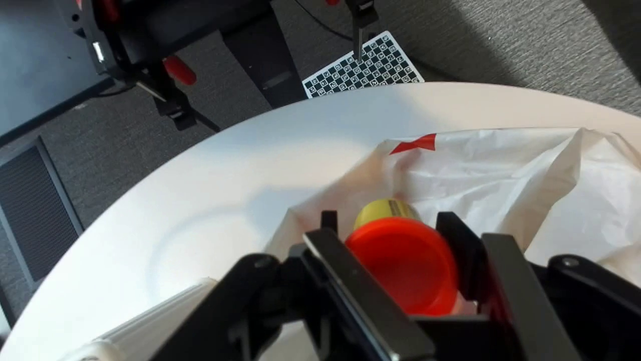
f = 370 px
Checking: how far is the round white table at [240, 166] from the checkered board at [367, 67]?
~31.8 in
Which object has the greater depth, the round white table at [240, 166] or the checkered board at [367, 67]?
Farther: the checkered board
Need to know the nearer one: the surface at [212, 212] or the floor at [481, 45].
The surface at [212, 212] is closer.
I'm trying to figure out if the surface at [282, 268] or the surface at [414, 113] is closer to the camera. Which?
The surface at [282, 268] is in front.
